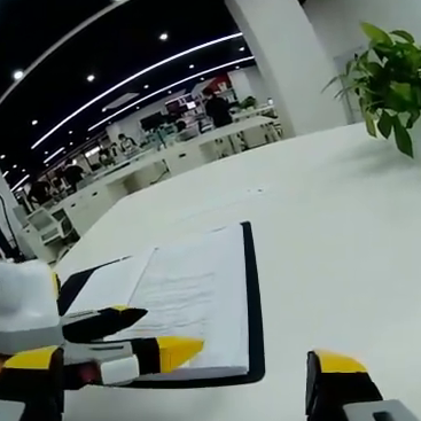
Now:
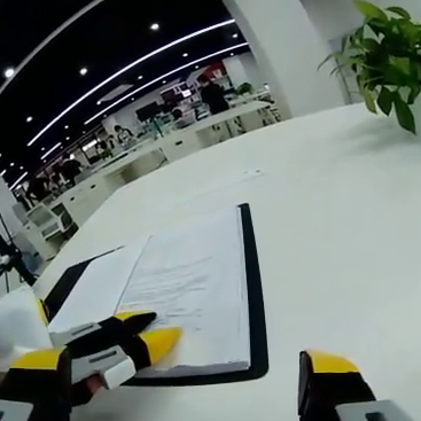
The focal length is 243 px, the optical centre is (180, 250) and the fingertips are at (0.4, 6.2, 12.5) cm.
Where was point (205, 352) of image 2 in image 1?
[207, 358]
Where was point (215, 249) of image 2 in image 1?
[218, 264]
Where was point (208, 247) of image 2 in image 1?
[212, 262]
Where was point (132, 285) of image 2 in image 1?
[138, 294]
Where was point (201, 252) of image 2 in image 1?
[205, 267]
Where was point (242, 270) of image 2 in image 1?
[243, 284]
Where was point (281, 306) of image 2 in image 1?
[278, 318]
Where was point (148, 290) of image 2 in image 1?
[153, 299]
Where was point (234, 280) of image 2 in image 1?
[236, 294]
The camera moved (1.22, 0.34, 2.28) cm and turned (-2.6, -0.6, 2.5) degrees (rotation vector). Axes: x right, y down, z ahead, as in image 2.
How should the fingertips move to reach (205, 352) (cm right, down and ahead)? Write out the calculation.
In image 1: (207, 358)
Lens distortion: too large to triangulate
Depth ≈ 20.6 cm
Right of the camera ≈ 2.3 cm
Down from the camera ≈ 9.2 cm
Offset = (right, down, depth) - fingertips = (2.3, 9.2, 20.6) - (0.4, 6.2, 12.5) = (1.9, 3.0, 8.1) cm
Would closing now pinch that exact spot? no
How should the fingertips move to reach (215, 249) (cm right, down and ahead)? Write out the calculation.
In image 1: (218, 264)
Lens distortion: small
Corrected for the turn = (218, 264) rotated by (2.6, 0.6, -2.5) degrees = (221, 251)
Shift in x = 221 - 215 = 6 px, too small to triangulate
Depth ≈ 33.5 cm
Right of the camera = (x - centre x) × depth / focal length = (215 - 180) × 33.5 / 243 = 4.8 cm
Down from the camera = (y - centre y) × depth / focal length = (249 - 250) × 33.5 / 243 = -0.1 cm
Offset = (right, down, depth) - fingertips = (4.8, -0.1, 33.5) - (0.4, 6.2, 12.5) = (4.4, -6.3, 21.0) cm
Would closing now pinch that exact spot? no
